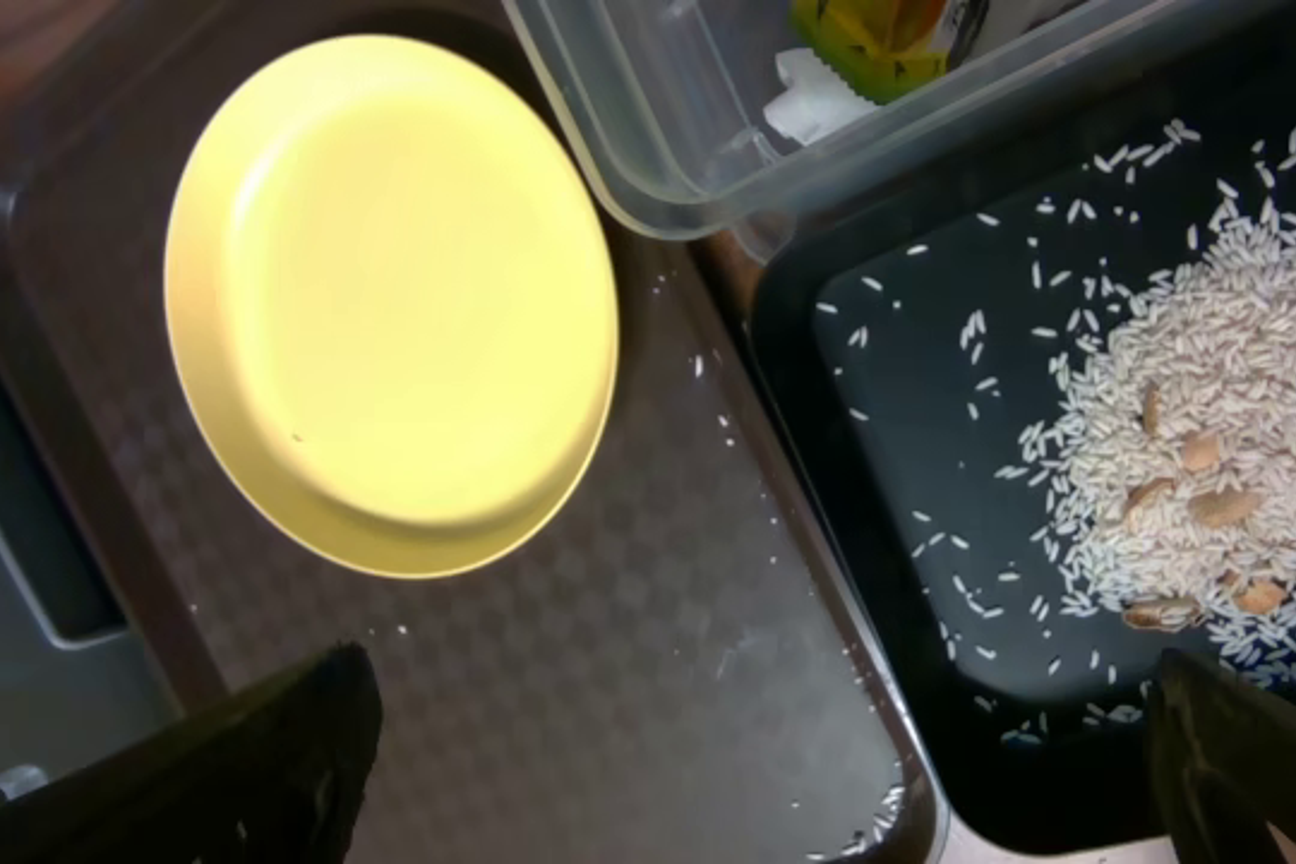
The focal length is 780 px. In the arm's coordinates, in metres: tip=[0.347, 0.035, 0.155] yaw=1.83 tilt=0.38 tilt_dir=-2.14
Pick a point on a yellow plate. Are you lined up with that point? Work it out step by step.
Yellow plate: at (392, 325)
Going straight down, the gripper lands at: (884, 465)
Offset right in the picture ≈ -0.181 m
Offset up in the picture ≈ 0.042 m
Picture right, in the arm's axes = (cos(yaw), sin(yaw)) = (cos(1.83), sin(1.83)) = (-0.256, 0.967)
Picture up, in the arm's axes = (-sin(yaw), cos(yaw)) = (-0.967, -0.256)
Move = offset right * picture right + offset up * picture up = -0.181 * (-0.256, 0.967) + 0.042 * (-0.967, -0.256) = (0.006, -0.186) m
New position = tip + move = (0.347, 0.035) + (0.006, -0.186) = (0.353, -0.151) m
Length of the move = sqrt(0.006^2 + (-0.186)^2) = 0.186 m
Lined up (within 0.02 m)? 0.186 >= 0.02, so no
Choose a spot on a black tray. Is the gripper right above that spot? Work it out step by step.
Black tray: at (1050, 800)
Going straight down, the gripper lands at: (884, 465)
Offset right in the picture ≈ 0.056 m
Offset up in the picture ≈ -0.105 m
Picture right, in the arm's axes = (cos(yaw), sin(yaw)) = (cos(1.83), sin(1.83)) = (-0.256, 0.967)
Picture up, in the arm's axes = (-sin(yaw), cos(yaw)) = (-0.967, -0.256)
Move = offset right * picture right + offset up * picture up = 0.056 * (-0.256, 0.967) + (-0.105) * (-0.967, -0.256) = (0.087, 0.081) m
New position = tip + move = (0.347, 0.035) + (0.087, 0.081) = (0.434, 0.116) m
Length of the move = sqrt(0.087^2 + 0.081^2) = 0.119 m
Lined up (within 0.02 m)? 0.119 >= 0.02, so no
